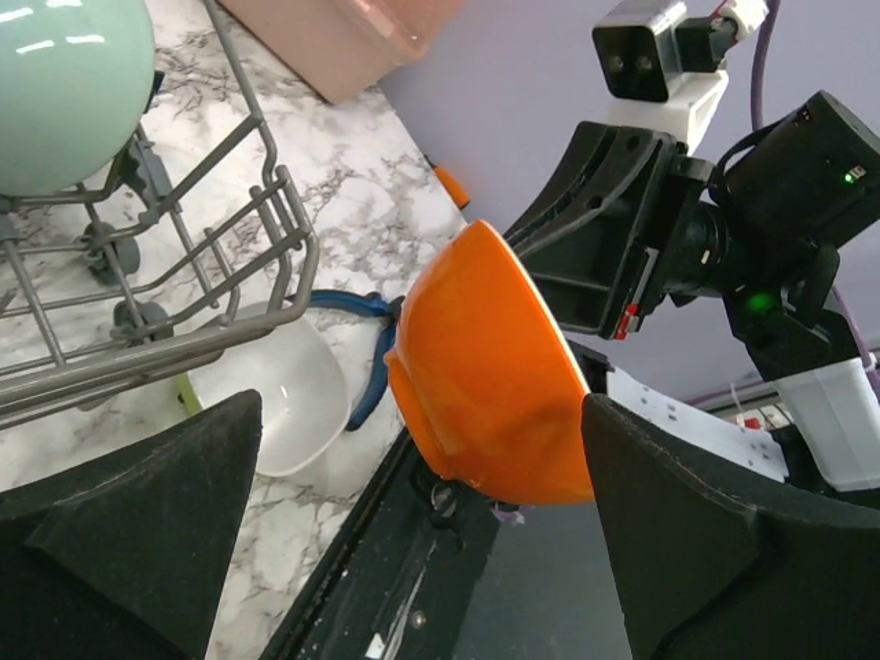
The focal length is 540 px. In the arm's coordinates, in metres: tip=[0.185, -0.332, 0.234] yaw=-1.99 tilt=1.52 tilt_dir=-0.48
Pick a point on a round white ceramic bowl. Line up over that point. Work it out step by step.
Round white ceramic bowl: pixel (289, 365)
Going straight down, the gripper lands at: (97, 540)
Offset right in the picture ≈ 0.077 m
Offset up in the picture ≈ 0.133 m
Picture right, in the arm's axes = (cos(yaw), sin(yaw)) = (cos(-1.99), sin(-1.99)) = (-0.407, -0.913)
Picture up, in the arm's axes = (-sin(yaw), cos(yaw)) = (0.913, -0.407)
Move = offset right * picture right + offset up * picture up = 0.077 * (-0.407, -0.913) + 0.133 * (0.913, -0.407) = (0.090, -0.124) m
New position = tip + move = (0.185, -0.332) + (0.090, -0.124) = (0.275, -0.456) m
Length of the move = sqrt(0.090^2 + (-0.124)^2) = 0.153 m
Already lined up (within 0.02 m)? 0.153 >= 0.02, so no
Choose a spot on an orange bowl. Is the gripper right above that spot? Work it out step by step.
Orange bowl: pixel (487, 381)
Going straight down, the gripper lands at: (97, 540)
Offset right in the picture ≈ 0.020 m
Offset up in the picture ≈ 0.013 m
Picture right, in the arm's axes = (cos(yaw), sin(yaw)) = (cos(-1.99), sin(-1.99)) = (-0.407, -0.913)
Picture up, in the arm's axes = (-sin(yaw), cos(yaw)) = (0.913, -0.407)
Move = offset right * picture right + offset up * picture up = 0.020 * (-0.407, -0.913) + 0.013 * (0.913, -0.407) = (0.004, -0.024) m
New position = tip + move = (0.185, -0.332) + (0.004, -0.024) = (0.189, -0.356) m
Length of the move = sqrt(0.004^2 + (-0.024)^2) = 0.024 m
Lined up (within 0.02 m)? 0.024 >= 0.02, so no
